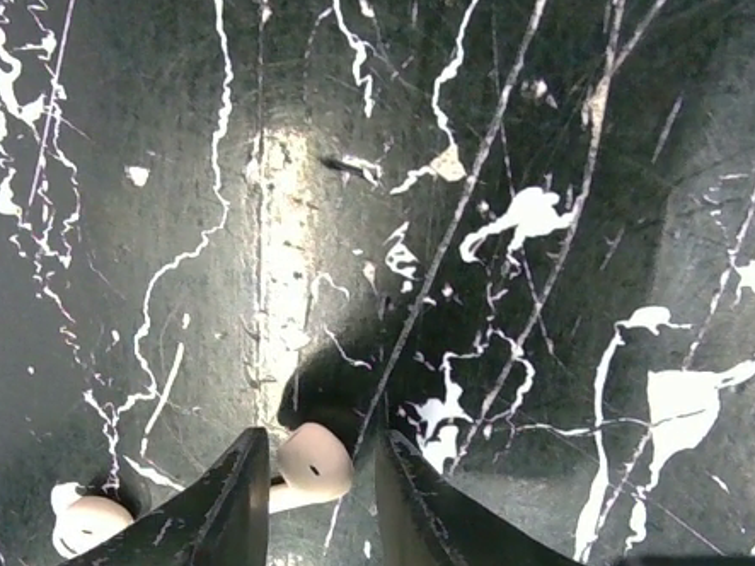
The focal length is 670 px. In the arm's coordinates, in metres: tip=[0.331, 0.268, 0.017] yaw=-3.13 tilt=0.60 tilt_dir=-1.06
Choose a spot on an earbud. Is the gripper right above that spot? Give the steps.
Earbud: pixel (312, 457)
Going straight down, the gripper lands at: (318, 443)
Gap right in the image ≈ -0.002 m
Gap up in the image ≈ -0.003 m
Image right, in the arm's axes = (cos(yaw), sin(yaw)) = (cos(-3.13), sin(-3.13)) = (-1.000, -0.012)
Image up, in the arm's axes = (-sin(yaw), cos(yaw)) = (0.012, -1.000)
Move = gap right * image right + gap up * image up = -0.002 * (-1.000, -0.012) + (-0.003) * (0.012, -1.000) = (0.002, 0.003) m
New position = tip + move = (0.331, 0.268) + (0.002, 0.003) = (0.333, 0.271) m
Length of the move = sqrt(0.002^2 + 0.003^2) = 0.004 m
Lined up (within 0.02 m)? 0.004 < 0.02, so yes
